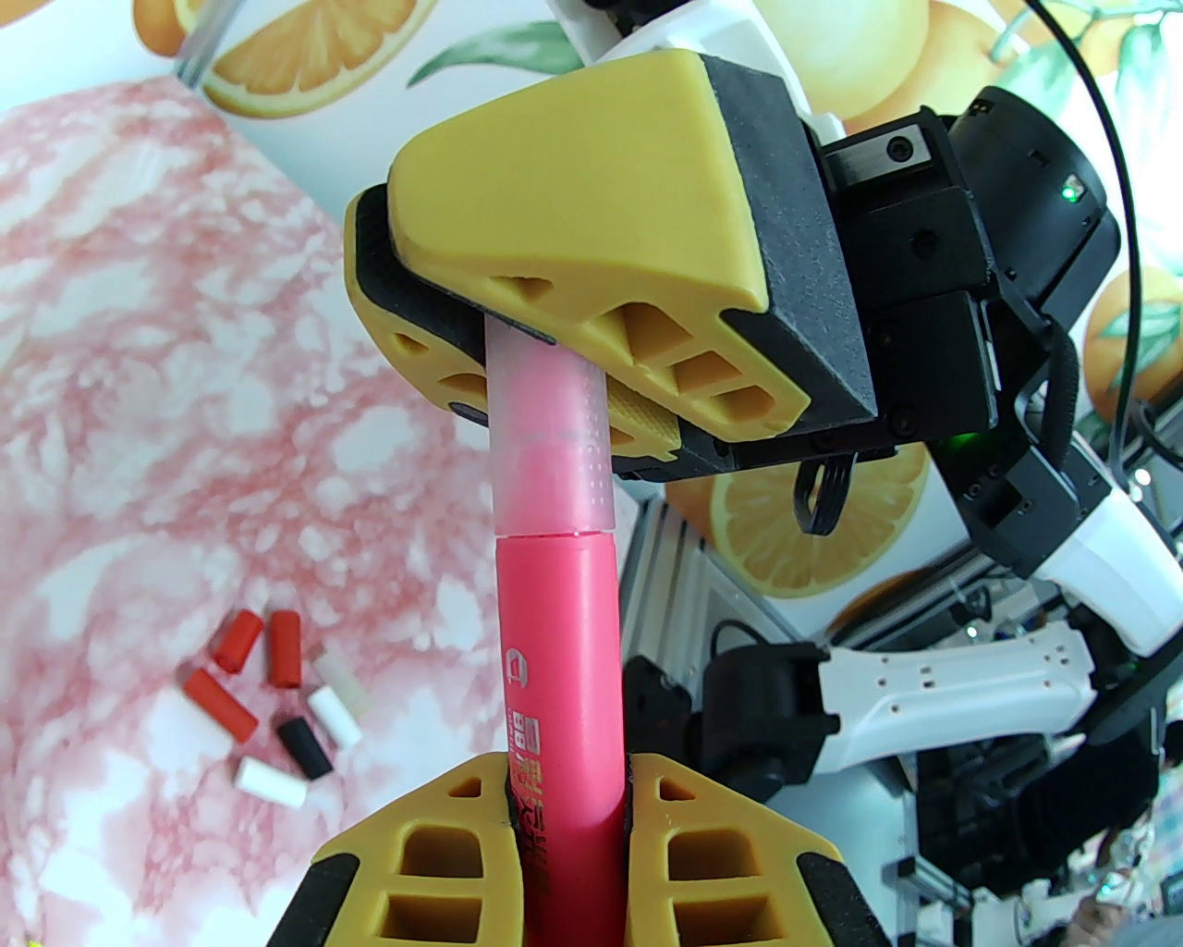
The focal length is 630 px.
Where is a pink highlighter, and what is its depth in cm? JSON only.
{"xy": [548, 402], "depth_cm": 7.3}
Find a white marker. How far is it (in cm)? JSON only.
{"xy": [256, 777], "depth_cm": 22.2}
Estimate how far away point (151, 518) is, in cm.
26.1
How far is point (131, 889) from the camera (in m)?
0.154
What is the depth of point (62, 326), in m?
0.260
